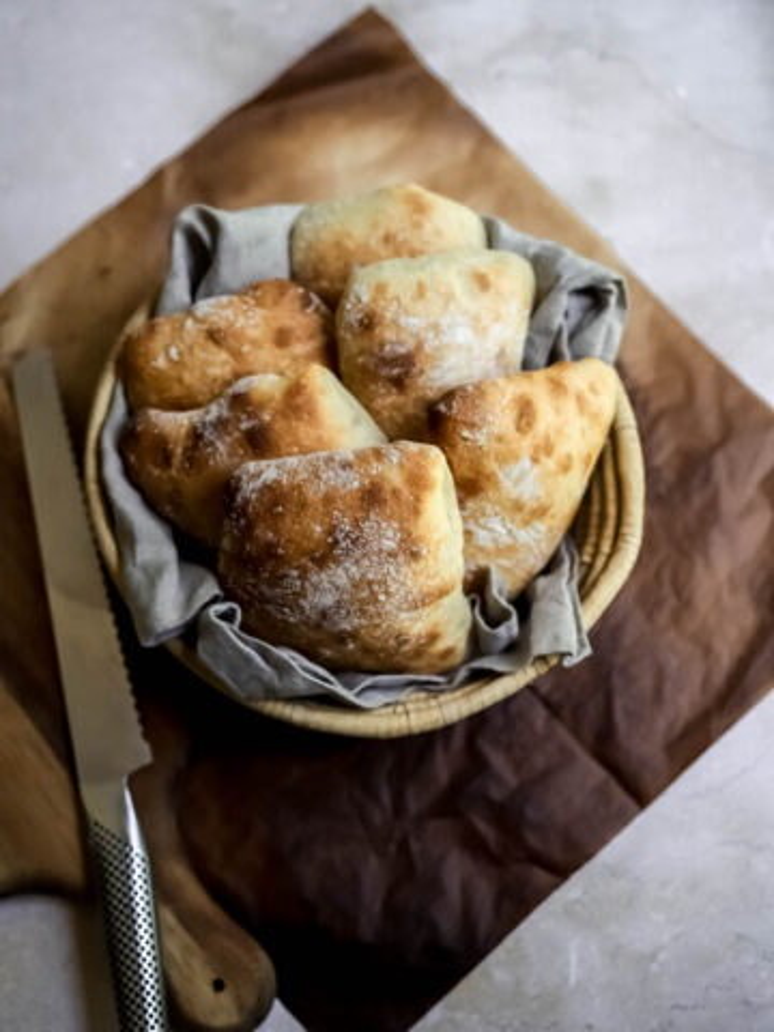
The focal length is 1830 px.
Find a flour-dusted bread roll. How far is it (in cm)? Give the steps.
Pixel: (237, 439)
Edges: (132, 480), (351, 396)
Size in pixels = √((351 - 132)² + (480 - 396)²) = 235 px
True size ≈ 10.4 cm
Distance from the camera = focal length · true size / size in pixels = 1830 · 10.4 / 235 = 81.0 cm
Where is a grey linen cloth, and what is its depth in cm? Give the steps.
Pixel: (192, 579)
Edges: (188, 643), (562, 248)
Size in pixels = √((562 - 188)² + (643 - 248)²) = 544 px
True size ≈ 24.6 cm
Distance from the camera = focal length · true size / size in pixels = 1830 · 24.6 / 544 = 82.8 cm
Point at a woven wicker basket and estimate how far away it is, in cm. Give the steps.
Pixel: (443, 708)
Edges: (117, 588), (633, 562)
Size in pixels = √((633 - 117)² + (588 - 562)²) = 517 px
True size ≈ 23.6 cm
Distance from the camera = focal length · true size / size in pixels = 1830 · 23.6 / 517 = 83.5 cm
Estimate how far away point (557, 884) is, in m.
0.862
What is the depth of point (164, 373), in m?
0.843
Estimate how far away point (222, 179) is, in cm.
100.0
